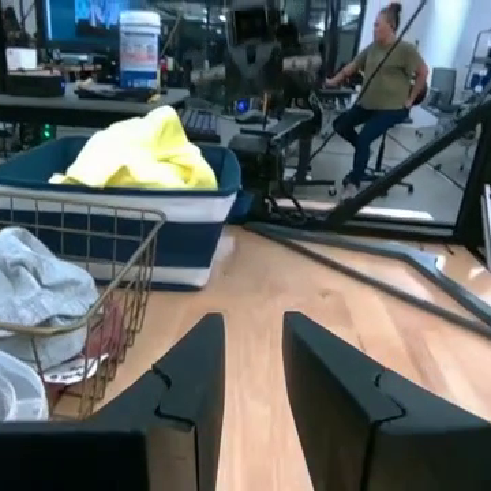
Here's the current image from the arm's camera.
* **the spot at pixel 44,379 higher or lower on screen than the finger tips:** lower
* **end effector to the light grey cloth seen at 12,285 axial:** 0.225 m
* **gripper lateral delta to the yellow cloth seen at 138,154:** left by 0.093 m
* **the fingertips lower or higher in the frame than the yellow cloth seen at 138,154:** lower
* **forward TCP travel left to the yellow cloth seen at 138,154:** 0.416 m
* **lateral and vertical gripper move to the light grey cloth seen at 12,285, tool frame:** left by 0.168 m / down by 0.092 m
